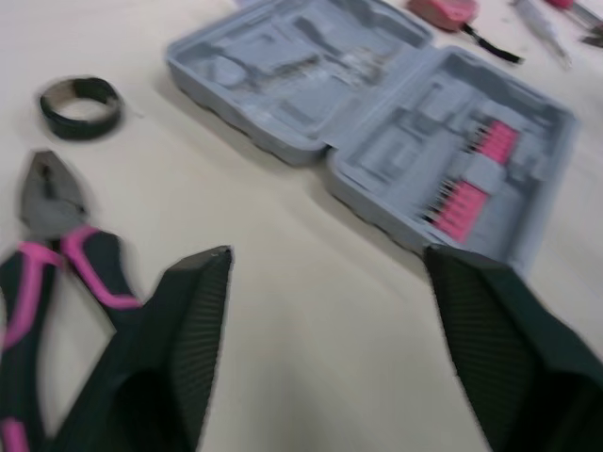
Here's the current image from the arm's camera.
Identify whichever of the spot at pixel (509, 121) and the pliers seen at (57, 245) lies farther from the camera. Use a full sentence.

Checking the spot at pixel (509, 121) against the pliers seen at (57, 245), the farther from the camera turns out to be the spot at pixel (509, 121).

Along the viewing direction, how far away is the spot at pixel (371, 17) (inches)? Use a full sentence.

The distance from the camera to the spot at pixel (371, 17) is 13 inches.

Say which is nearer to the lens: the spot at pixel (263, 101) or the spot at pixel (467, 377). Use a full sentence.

In the depth comparison of the spot at pixel (263, 101) and the spot at pixel (467, 377), the closer one is the spot at pixel (467, 377).

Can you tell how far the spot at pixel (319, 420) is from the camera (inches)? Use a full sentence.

Looking through the camera, the spot at pixel (319, 420) is about 6 inches away.

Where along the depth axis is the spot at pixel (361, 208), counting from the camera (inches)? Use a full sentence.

Measured from the camera, the spot at pixel (361, 208) is 8 inches away.

